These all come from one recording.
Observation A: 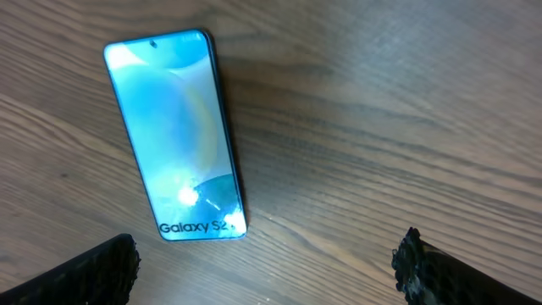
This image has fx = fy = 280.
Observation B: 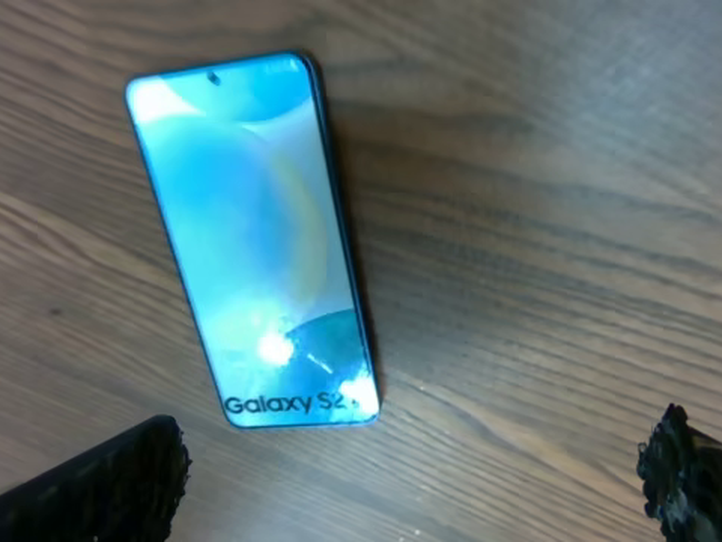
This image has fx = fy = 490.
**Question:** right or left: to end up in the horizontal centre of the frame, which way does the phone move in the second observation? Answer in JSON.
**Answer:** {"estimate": "right"}

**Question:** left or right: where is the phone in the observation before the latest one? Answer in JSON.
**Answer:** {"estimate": "left"}

